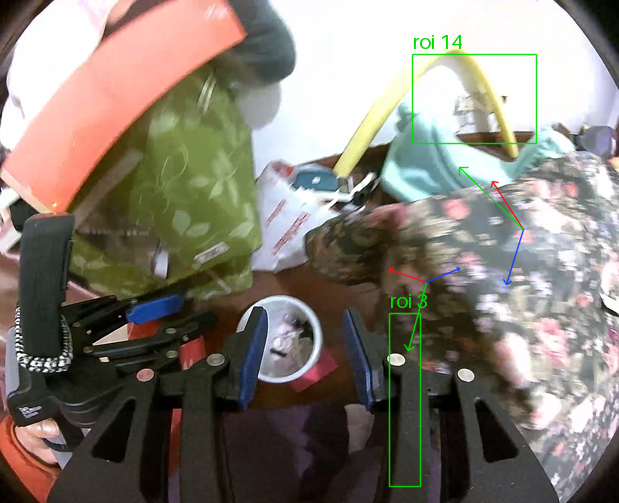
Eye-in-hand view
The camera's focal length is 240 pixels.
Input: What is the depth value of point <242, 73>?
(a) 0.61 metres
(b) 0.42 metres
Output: b
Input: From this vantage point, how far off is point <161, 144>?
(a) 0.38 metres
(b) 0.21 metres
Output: b
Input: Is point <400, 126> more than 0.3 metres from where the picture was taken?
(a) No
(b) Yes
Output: b
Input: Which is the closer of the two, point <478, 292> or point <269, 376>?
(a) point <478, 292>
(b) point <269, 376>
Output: a
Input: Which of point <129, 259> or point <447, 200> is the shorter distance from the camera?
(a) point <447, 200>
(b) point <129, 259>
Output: a
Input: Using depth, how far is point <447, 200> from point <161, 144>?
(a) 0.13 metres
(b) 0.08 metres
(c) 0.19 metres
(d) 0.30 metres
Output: d
